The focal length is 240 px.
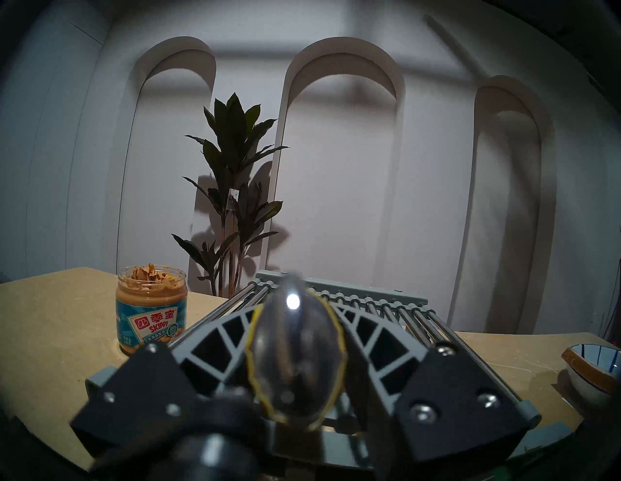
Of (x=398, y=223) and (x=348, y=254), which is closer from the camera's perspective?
(x=398, y=223)

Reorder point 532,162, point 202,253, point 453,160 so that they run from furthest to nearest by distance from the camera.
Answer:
point 532,162 → point 453,160 → point 202,253

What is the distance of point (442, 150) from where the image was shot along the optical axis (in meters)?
1.42

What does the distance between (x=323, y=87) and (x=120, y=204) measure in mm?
1858

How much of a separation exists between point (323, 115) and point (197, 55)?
3.822 feet

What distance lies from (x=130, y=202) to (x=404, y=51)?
92.43 inches

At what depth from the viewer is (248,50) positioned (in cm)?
145.7

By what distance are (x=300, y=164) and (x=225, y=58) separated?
90.7 cm

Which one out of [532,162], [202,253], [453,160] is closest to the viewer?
[202,253]

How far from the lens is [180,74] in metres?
1.69

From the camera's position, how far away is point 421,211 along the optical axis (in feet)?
4.77

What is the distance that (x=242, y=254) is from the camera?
1.51 meters

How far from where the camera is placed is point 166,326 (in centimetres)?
22.9

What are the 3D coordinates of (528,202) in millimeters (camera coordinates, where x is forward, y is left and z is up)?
(1566, -1744, 283)

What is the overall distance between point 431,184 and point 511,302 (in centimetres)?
119.7

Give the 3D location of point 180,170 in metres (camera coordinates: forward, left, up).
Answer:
(1.723, 0.949, 0.522)

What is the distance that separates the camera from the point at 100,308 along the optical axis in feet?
0.97

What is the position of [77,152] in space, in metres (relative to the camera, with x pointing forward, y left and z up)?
(1.584, 1.885, 0.717)

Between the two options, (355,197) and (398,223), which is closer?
(398,223)

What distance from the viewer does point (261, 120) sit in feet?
4.84

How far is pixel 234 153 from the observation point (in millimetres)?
1261

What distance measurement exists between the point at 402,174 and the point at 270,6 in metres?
1.55
